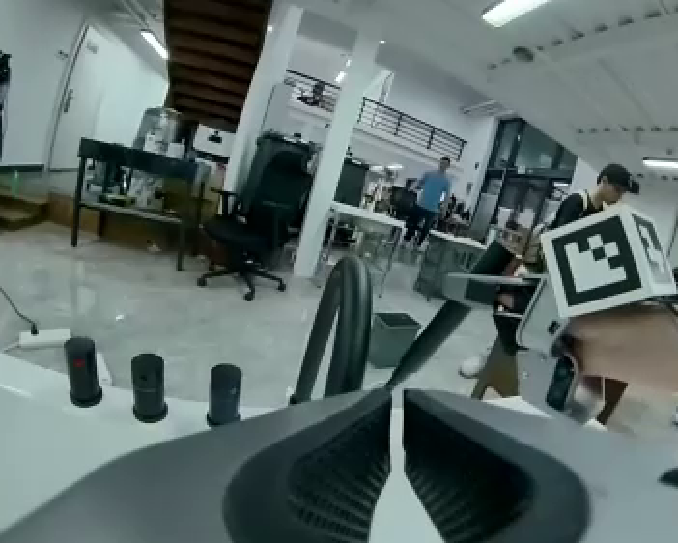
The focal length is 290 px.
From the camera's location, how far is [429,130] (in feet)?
18.113

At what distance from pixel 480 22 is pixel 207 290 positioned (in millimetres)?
3411

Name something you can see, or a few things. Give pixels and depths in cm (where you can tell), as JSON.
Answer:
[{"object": "spout", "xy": [339, 323]}, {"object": "knobs", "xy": [149, 385], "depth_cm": 35.0}]

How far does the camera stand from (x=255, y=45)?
3032 mm

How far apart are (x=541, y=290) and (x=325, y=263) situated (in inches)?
105.76

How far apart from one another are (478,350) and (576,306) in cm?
239.6

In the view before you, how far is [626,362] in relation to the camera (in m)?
0.147

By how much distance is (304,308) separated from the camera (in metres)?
2.327

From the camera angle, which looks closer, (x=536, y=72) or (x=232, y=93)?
(x=536, y=72)

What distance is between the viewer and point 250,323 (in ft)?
6.240

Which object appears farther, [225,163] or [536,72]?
[225,163]

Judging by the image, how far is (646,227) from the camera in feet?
0.455

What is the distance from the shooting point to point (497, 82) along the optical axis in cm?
283.2

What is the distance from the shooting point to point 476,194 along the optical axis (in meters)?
5.183

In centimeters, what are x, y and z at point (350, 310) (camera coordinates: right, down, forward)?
(0.8, 2.8, 20.8)

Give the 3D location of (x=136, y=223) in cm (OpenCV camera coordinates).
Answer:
(-199.3, -43.3, 262.5)

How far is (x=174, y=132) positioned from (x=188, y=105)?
105.3 centimetres

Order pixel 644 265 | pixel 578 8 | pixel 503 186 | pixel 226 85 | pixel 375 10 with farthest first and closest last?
1. pixel 503 186
2. pixel 226 85
3. pixel 375 10
4. pixel 578 8
5. pixel 644 265
